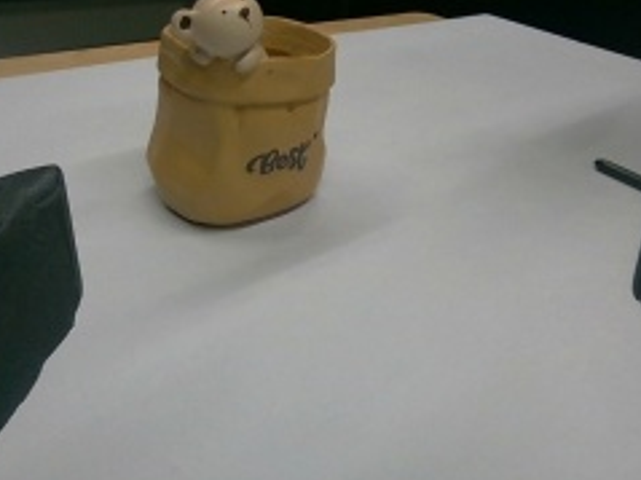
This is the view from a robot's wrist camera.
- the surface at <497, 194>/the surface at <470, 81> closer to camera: The surface at <497, 194>.
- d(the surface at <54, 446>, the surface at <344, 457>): 8.3 cm.
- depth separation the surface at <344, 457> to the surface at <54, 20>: 148.0 cm.
